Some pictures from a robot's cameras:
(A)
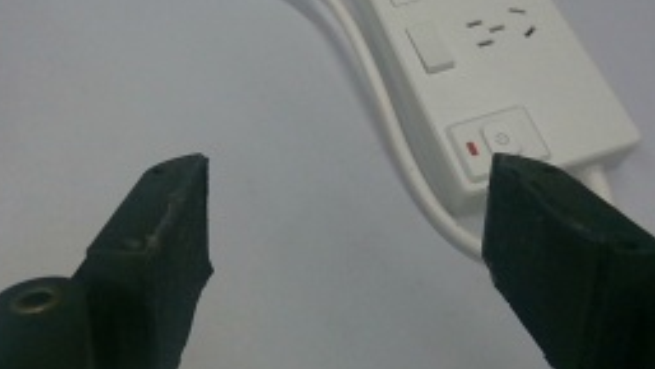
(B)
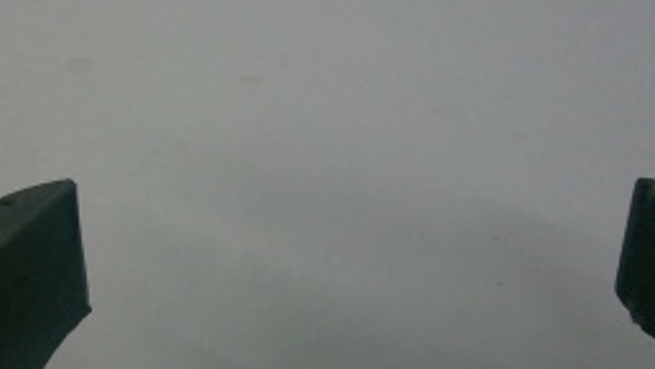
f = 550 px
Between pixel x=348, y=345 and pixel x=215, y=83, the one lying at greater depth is pixel x=215, y=83.
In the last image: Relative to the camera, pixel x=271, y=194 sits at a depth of 151 millimeters.
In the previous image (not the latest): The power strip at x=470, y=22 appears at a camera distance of 275 millimeters.
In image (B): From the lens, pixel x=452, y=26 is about 182 millimeters away.
